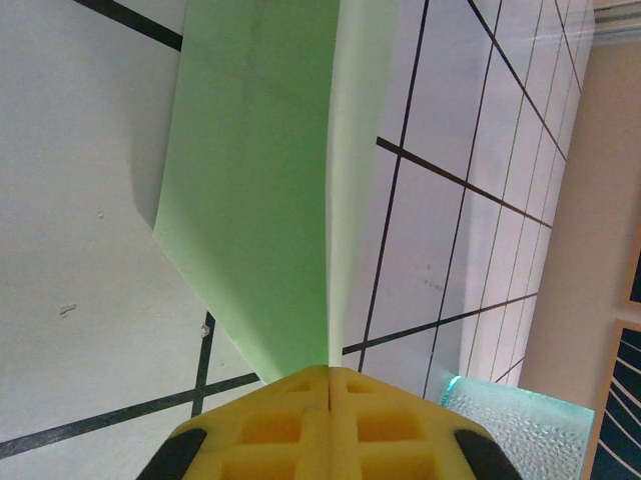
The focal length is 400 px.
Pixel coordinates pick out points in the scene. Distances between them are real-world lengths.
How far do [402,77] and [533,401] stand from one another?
0.833 ft

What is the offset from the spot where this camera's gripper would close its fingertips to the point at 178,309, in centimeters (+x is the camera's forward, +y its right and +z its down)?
(2.1, -4.2, -1.5)

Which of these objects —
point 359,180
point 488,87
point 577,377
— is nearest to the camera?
point 359,180

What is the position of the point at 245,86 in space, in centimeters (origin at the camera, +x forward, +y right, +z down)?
(10.9, -2.0, -4.3)

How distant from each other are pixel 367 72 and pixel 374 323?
122 mm

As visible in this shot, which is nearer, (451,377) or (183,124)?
(183,124)

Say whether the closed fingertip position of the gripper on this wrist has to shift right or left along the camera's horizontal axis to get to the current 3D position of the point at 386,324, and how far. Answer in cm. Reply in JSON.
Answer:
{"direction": "right", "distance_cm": 3.6}

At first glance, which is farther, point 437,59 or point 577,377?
point 577,377

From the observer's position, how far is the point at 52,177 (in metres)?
0.084

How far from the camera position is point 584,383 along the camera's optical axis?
0.592 meters

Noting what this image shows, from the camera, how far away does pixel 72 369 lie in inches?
3.73

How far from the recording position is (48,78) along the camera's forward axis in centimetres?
8.1

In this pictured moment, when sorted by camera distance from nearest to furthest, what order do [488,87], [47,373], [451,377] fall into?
[47,373]
[488,87]
[451,377]

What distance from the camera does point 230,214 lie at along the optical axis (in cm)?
11.3

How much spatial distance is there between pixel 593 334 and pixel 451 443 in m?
0.667

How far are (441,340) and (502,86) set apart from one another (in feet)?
0.651

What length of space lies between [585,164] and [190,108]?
2.219 ft

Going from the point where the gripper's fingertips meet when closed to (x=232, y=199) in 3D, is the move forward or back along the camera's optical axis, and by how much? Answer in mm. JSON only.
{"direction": "forward", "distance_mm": 19}

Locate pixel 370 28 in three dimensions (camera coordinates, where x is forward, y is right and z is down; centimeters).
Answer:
(16.0, 2.1, -8.7)

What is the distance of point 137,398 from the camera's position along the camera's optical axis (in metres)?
0.109

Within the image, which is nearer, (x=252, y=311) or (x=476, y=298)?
(x=252, y=311)

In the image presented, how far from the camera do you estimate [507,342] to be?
1.578ft

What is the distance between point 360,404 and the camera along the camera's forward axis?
72 mm

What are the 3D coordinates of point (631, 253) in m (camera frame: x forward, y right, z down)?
(0.568, 0.453, 0.016)

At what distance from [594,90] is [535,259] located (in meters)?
0.305

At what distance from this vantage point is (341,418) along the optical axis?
67 millimetres

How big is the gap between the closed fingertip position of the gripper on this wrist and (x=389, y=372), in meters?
0.152
